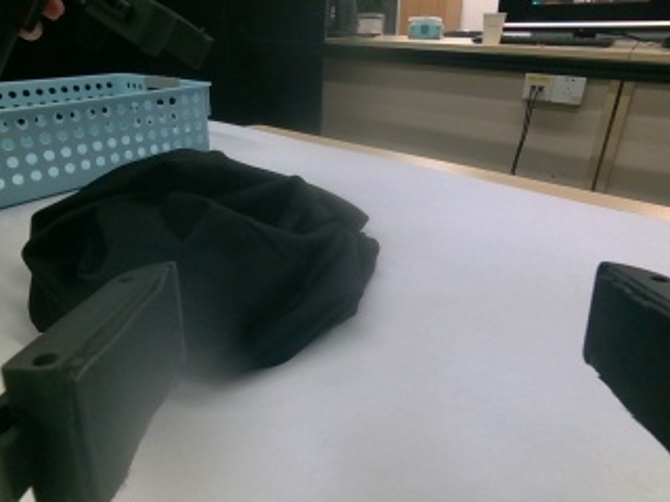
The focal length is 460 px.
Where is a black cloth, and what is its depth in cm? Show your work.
Pixel: (264, 241)
Opposite edges: (33, 218), (361, 295)
Span in the image = √((361 − 33)² + (295 − 218)²) = 337 px
True span ≈ 18.5 cm
Distance = focal length × true span ÷ span in the image = 460 × 18.5 ÷ 337 = 25.3 cm
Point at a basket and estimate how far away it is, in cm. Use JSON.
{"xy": [11, 145], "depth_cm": 38.6}
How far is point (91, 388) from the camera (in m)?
0.061
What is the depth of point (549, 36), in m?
1.620
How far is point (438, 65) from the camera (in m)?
1.526
